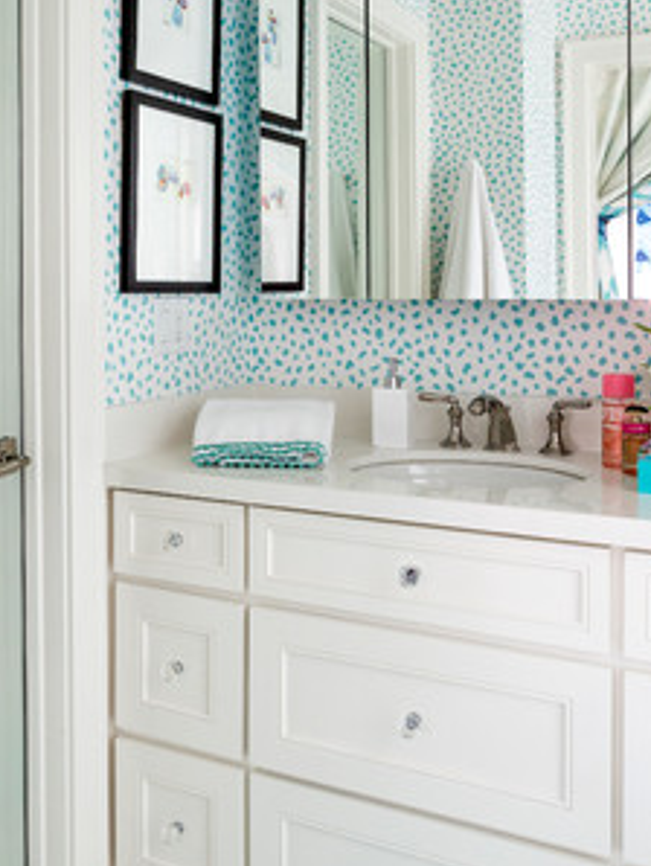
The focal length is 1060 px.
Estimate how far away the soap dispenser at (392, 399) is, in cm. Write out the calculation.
Edges: (393, 358), (391, 452)
Physical size ≈ 20.7 cm
Size in pixels = sqrt((393 - 391)^2 + (452 - 358)^2) = 94 px
Distance = focal length * physical size / size in pixels = 1060 * 20.7 / 94 = 233.4 cm
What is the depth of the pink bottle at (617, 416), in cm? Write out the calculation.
Edges: (618, 371), (618, 473)
Physical size ≈ 20.5 cm
Size in pixels = 473 - 371 = 102 px
Distance = focal length * physical size / size in pixels = 1060 * 20.5 / 102 = 213.0 cm
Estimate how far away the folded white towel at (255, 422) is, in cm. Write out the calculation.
Edges: (196, 420), (335, 426)
Physical size ≈ 28.2 cm
Size in pixels = sqrt((335 - 196)^2 + (426 - 420)^2) = 139 px
Distance = focal length * physical size / size in pixels = 1060 * 28.2 / 139 = 215.1 cm
